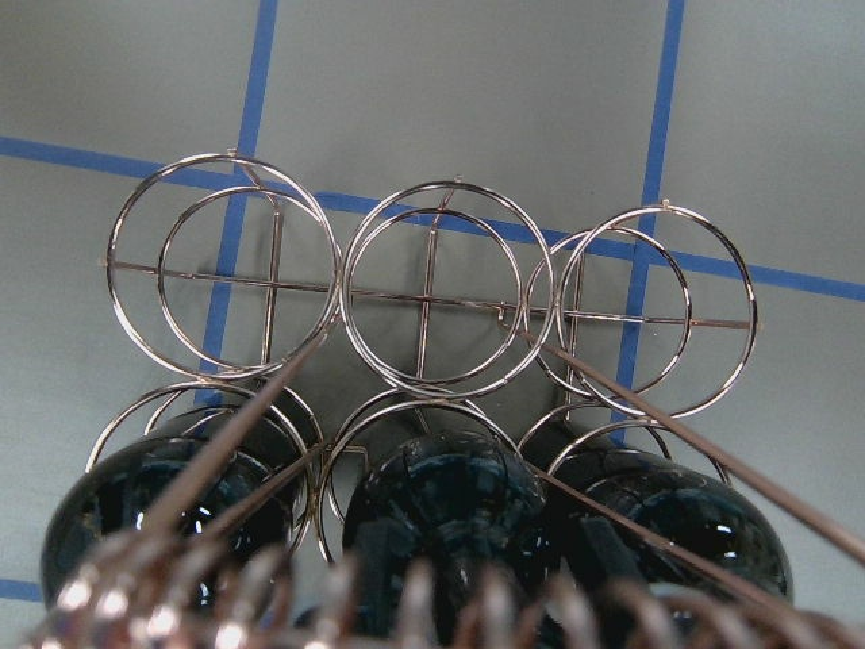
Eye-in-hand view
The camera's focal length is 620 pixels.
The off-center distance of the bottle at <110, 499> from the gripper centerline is 4 inches to the left.
